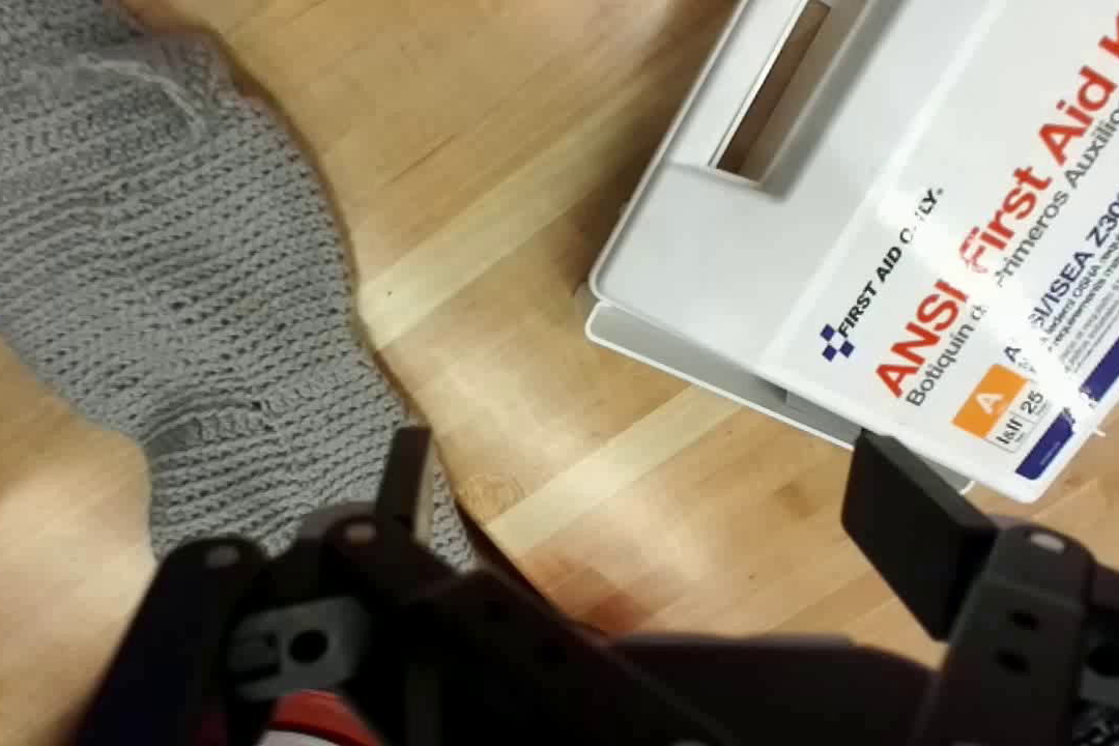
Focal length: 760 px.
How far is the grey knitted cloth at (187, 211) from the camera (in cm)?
31.4
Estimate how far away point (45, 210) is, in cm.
29.8
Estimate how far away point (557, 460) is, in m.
0.37
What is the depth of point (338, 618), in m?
0.11
